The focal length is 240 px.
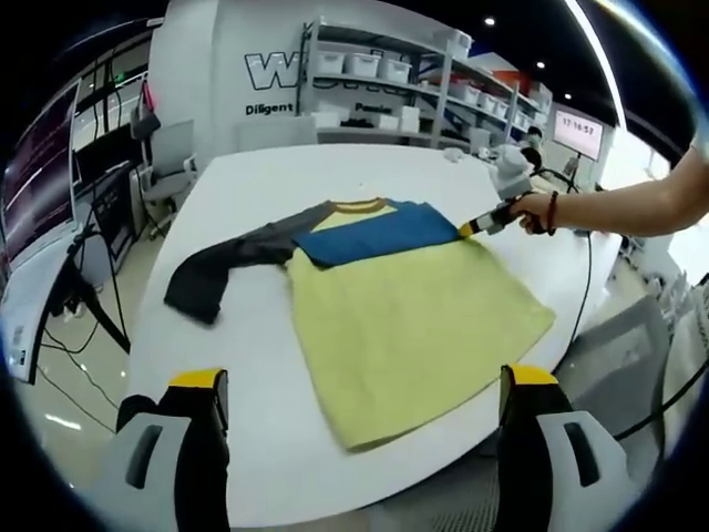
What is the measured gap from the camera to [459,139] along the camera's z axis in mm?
2642

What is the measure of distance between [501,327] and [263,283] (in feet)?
1.087

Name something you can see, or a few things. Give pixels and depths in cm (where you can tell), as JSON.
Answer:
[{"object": "yellow shirt", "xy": [410, 321], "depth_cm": 27.4}, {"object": "cable", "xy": [587, 288]}, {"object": "dark grey sleeve", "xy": [216, 272], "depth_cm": 29.9}, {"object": "office chair", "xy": [166, 155]}, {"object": "blue sleeve", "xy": [382, 234], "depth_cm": 40.7}, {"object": "white table", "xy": [255, 366], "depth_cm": 21.0}]

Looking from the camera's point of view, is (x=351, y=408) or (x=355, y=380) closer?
(x=351, y=408)

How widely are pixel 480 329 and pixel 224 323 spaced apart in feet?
1.051

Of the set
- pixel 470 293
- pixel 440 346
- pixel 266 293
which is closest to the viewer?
pixel 440 346

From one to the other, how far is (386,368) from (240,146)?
45.89 inches

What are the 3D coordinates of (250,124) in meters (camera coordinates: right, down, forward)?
(-0.538, -0.698, 0.919)

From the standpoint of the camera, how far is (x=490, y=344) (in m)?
0.251

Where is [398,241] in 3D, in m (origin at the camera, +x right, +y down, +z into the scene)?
(0.066, -0.043, 0.397)

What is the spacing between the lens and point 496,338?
25.8 centimetres

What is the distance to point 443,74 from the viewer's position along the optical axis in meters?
1.868

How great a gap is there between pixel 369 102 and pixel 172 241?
9.434 feet

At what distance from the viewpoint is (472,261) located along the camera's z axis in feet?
1.254

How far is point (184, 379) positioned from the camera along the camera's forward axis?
7.1 cm

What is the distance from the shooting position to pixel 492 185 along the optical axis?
818 mm

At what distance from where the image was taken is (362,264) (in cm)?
34.7

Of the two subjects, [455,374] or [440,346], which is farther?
[440,346]
